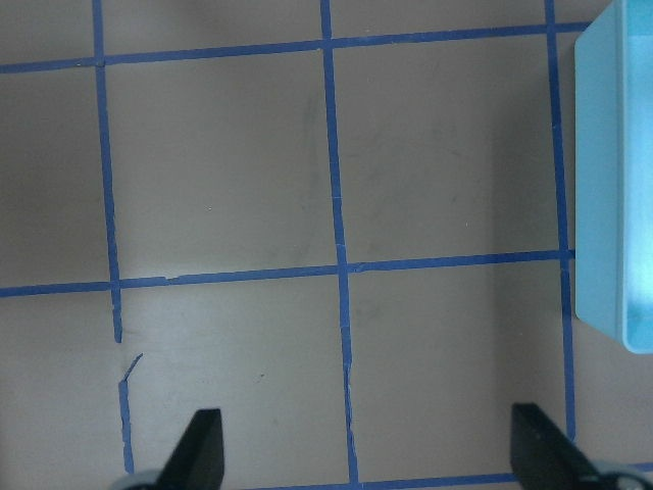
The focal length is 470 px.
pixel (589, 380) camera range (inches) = 20
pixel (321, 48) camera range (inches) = 20
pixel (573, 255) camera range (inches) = 20
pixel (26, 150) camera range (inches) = 20
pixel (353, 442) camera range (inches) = 20
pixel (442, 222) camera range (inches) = 20
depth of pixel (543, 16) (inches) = 20
